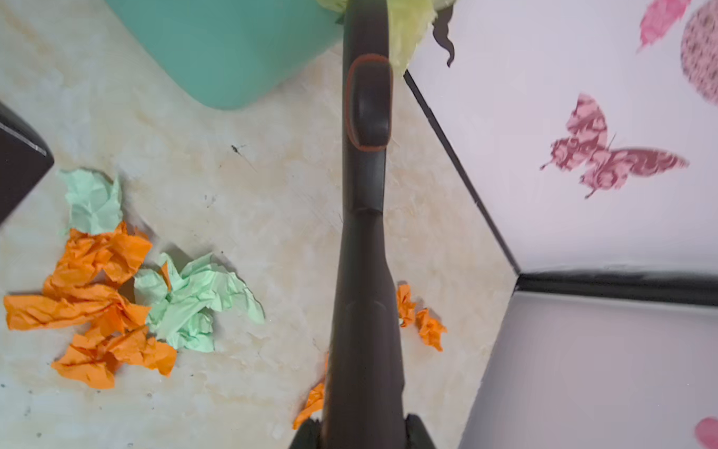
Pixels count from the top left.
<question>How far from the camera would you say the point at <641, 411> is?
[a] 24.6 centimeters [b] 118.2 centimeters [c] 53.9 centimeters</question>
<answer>c</answer>
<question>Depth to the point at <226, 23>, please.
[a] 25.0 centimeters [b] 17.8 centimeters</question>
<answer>a</answer>
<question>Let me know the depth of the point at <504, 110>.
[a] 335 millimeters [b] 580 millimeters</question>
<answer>b</answer>
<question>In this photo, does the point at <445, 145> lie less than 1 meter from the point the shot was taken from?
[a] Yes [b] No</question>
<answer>a</answer>
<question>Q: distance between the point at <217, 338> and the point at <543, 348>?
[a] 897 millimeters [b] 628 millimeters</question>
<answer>b</answer>
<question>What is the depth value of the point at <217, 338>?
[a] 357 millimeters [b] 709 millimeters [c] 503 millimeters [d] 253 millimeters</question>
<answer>a</answer>
